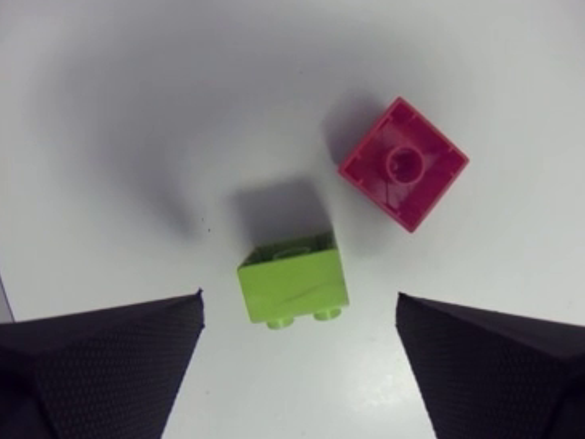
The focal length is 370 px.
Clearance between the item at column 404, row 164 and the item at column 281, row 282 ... 19 mm
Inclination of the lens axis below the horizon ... 81°
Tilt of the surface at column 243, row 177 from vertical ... 90°
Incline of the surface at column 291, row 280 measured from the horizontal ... 1°
